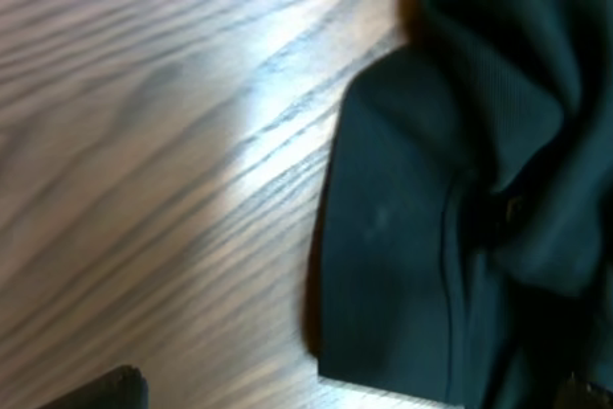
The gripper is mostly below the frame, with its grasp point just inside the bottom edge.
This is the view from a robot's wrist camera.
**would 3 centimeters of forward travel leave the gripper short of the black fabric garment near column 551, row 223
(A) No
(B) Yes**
B

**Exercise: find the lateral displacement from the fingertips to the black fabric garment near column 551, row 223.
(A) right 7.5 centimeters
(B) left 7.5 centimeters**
A

